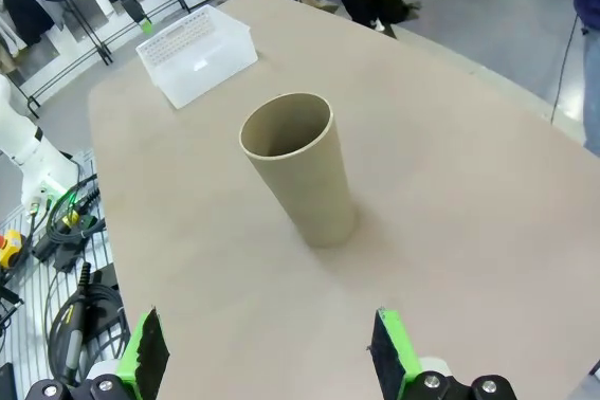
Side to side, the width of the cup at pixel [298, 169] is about 0.073 m.
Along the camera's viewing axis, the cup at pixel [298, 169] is 0.314 m out.
